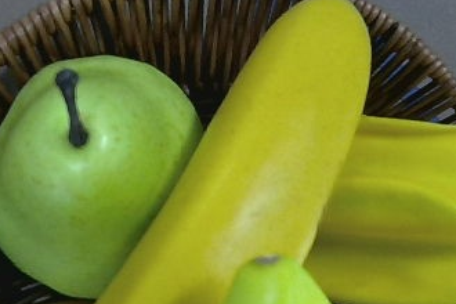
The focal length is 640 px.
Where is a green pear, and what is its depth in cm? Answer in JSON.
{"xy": [93, 143], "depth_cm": 15.9}
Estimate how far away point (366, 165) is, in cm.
20.6
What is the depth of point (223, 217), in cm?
15.4
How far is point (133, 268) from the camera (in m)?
0.154
